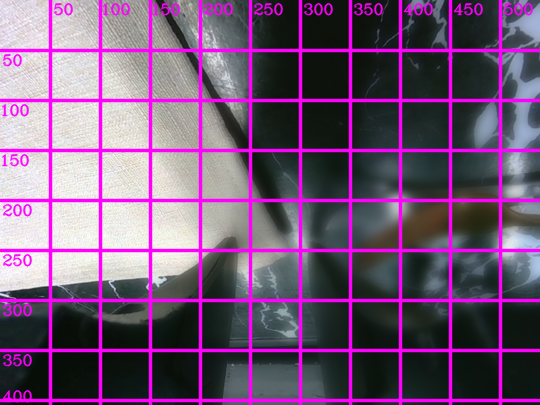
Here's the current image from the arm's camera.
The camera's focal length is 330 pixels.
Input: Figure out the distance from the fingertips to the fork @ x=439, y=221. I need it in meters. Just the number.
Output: 0.071
